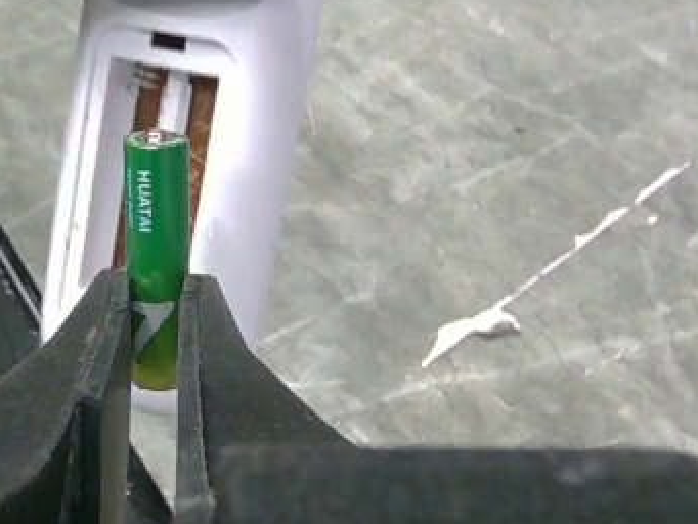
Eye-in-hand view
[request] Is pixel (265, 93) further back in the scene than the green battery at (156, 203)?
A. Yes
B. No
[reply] A
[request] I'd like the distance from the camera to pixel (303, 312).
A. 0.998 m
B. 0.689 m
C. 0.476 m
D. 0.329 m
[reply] D
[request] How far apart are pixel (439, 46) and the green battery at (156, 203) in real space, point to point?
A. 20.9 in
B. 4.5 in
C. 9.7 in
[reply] C
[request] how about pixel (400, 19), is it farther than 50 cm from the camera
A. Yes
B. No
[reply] B
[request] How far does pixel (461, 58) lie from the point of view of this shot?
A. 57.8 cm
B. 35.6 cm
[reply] B
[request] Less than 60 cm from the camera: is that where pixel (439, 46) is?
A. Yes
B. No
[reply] A
